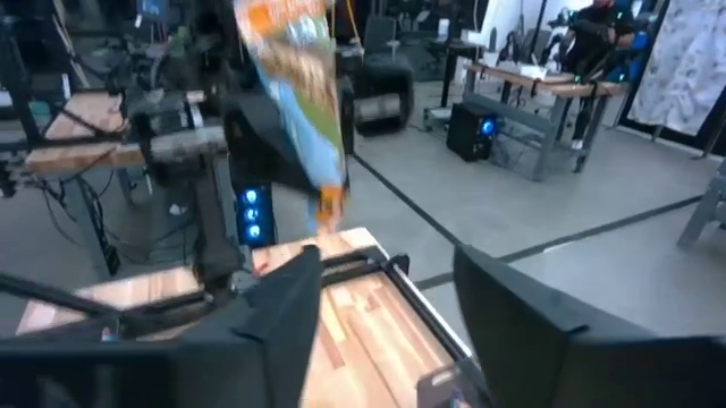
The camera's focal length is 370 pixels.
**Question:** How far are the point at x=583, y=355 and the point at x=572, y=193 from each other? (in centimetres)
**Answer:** I get 361.7 cm.

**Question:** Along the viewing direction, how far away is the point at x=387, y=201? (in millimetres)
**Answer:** Somewhere near 2908 mm.

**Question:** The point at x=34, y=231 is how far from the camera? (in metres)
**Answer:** Maybe 2.236 m.

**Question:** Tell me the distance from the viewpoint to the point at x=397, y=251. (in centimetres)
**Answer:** It's roughly 234.1 cm from the lens.

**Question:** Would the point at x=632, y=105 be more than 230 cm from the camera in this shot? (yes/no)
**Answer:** Yes.

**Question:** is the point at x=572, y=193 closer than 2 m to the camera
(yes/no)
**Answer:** No.

